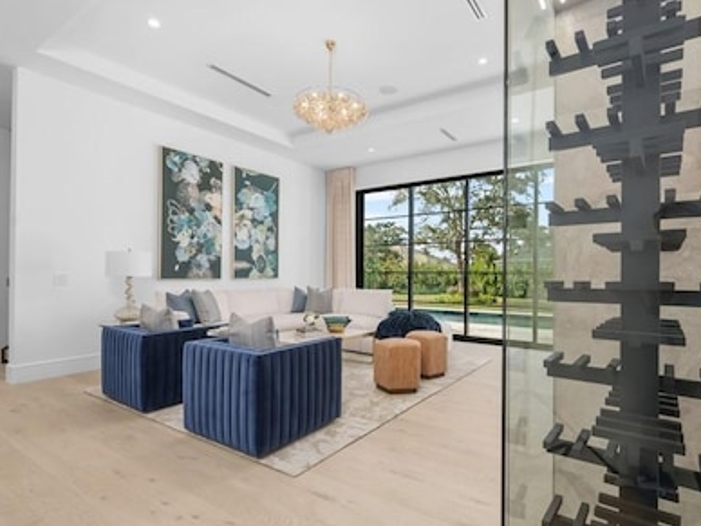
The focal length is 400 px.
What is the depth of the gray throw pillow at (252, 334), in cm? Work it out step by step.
Edges: (227, 332), (277, 332)
Actual size ≈ 32.9 cm
Size in pixels = 277 − 227 = 50 px
Depth = focal length × actual size ÷ size in pixels = 400 × 32.9 ÷ 50 = 263.2 cm
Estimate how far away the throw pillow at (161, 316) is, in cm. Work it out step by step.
Edges: (139, 320), (177, 320)
Actual size ≈ 33.0 cm
Size in pixels = 177 − 139 = 38 px
Depth = focal length × actual size ÷ size in pixels = 400 × 33.0 ÷ 38 = 347.4 cm
